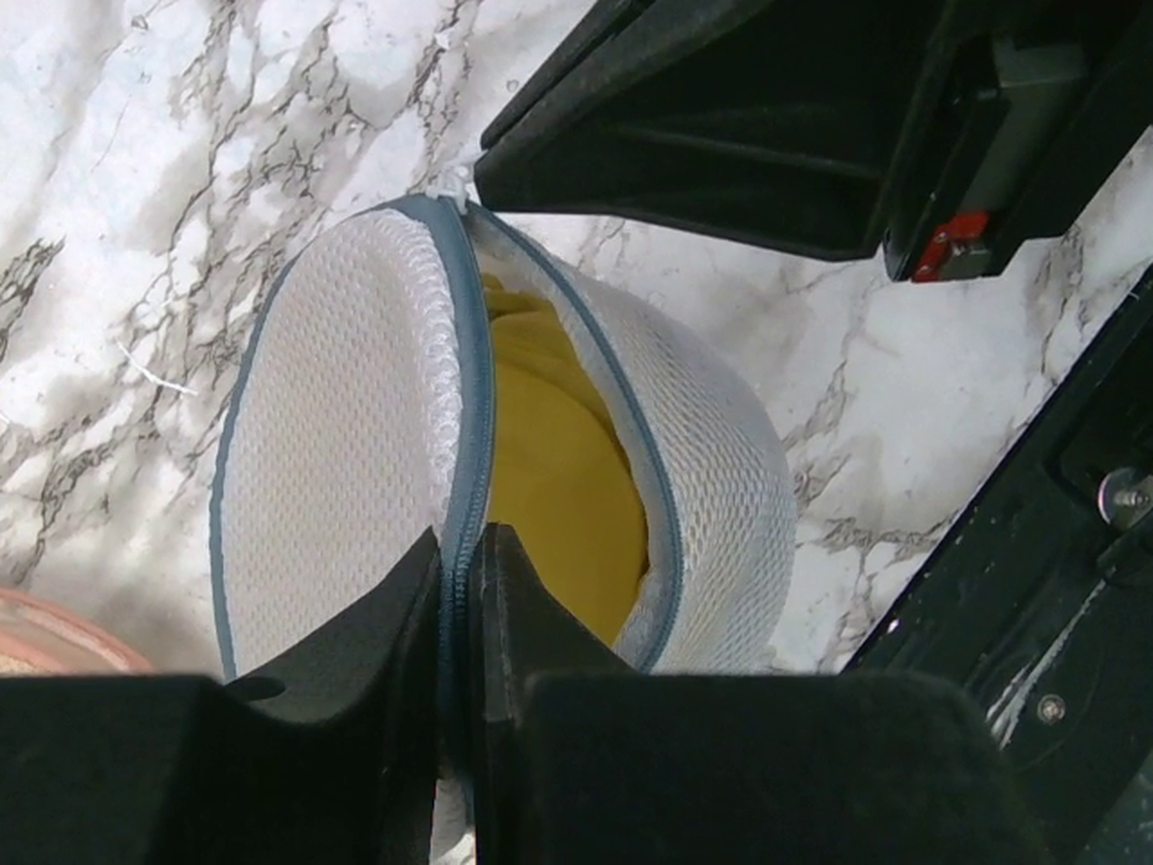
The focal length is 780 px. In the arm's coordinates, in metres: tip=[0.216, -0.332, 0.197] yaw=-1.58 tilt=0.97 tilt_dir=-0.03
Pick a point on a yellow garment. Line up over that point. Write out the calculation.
Yellow garment: pixel (561, 482)
Going straight down, the gripper lands at: (464, 529)
Offset right in the picture ≈ 0.022 m
Offset up in the picture ≈ 0.012 m
Picture right, in the arm's axes = (cos(yaw), sin(yaw)) = (cos(-1.58), sin(-1.58)) = (-0.009, -1.000)
Picture up, in the arm's axes = (-sin(yaw), cos(yaw)) = (1.000, -0.009)
Move = offset right * picture right + offset up * picture up = 0.022 * (-0.009, -1.000) + 0.012 * (1.000, -0.009) = (0.012, -0.022) m
New position = tip + move = (0.216, -0.332) + (0.012, -0.022) = (0.228, -0.354) m
Distance to move = sqrt(0.012^2 + (-0.022)^2) = 0.025 m
Lined up already (within 0.02 m)? 0.025 >= 0.02, so no
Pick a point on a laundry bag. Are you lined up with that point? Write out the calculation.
Laundry bag: pixel (359, 422)
Going straight down, the gripper lands at: (464, 529)
Offset right in the picture ≈ -0.024 m
Offset up in the picture ≈ 0.026 m
Picture right, in the arm's axes = (cos(yaw), sin(yaw)) = (cos(-1.58), sin(-1.58)) = (-0.009, -1.000)
Picture up, in the arm's axes = (-sin(yaw), cos(yaw)) = (1.000, -0.009)
Move = offset right * picture right + offset up * picture up = -0.024 * (-0.009, -1.000) + 0.026 * (1.000, -0.009) = (0.026, 0.024) m
New position = tip + move = (0.216, -0.332) + (0.026, 0.024) = (0.242, -0.308) m
Distance to move = sqrt(0.026^2 + 0.024^2) = 0.035 m
Lined up (within 0.02 m)? 0.035 >= 0.02, so no
